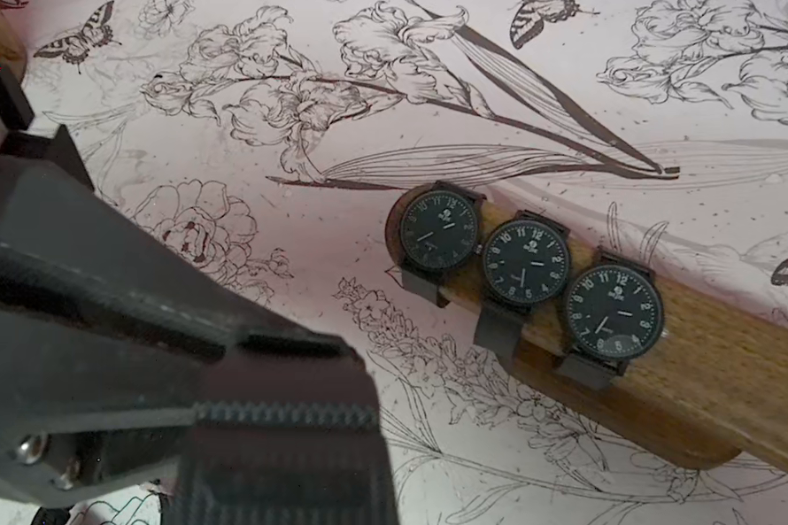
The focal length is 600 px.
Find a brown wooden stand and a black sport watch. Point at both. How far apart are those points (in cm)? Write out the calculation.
Brown wooden stand: at (733, 386), depth ≈ 24.4 cm
Black sport watch: at (609, 308), depth ≈ 26.1 cm
Gap across the image ≈ 5.1 cm
Depth gap = 26.1 - 24.4 = 1.7 cm
Straight-line distance = √(gap across the image² + depth gap²) = √(5.1² + 1.7²) = 5.4 cm
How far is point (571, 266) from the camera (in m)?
0.272
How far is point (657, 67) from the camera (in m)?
0.421
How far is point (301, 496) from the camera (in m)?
0.076
